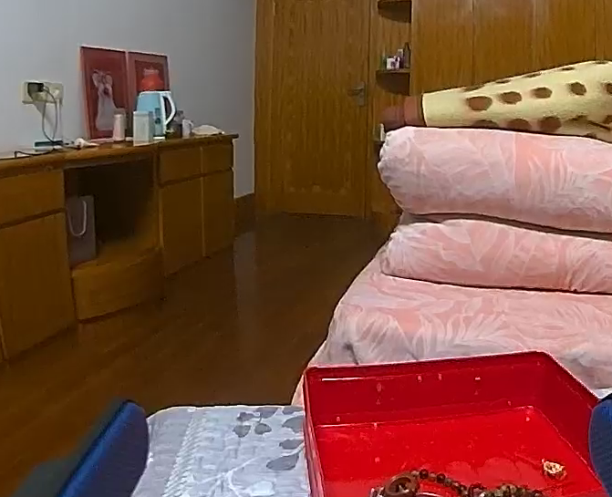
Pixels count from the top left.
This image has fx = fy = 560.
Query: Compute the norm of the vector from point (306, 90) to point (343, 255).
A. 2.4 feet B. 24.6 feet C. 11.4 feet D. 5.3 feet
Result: D. 5.3 feet
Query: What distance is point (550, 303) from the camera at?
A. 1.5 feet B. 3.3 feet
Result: B. 3.3 feet
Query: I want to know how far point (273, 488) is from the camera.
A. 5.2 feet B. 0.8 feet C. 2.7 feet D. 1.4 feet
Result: D. 1.4 feet
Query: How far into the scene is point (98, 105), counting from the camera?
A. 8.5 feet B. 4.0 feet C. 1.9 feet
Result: A. 8.5 feet
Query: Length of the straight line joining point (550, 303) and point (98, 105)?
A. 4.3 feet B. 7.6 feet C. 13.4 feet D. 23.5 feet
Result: B. 7.6 feet
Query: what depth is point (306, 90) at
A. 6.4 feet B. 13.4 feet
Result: B. 13.4 feet
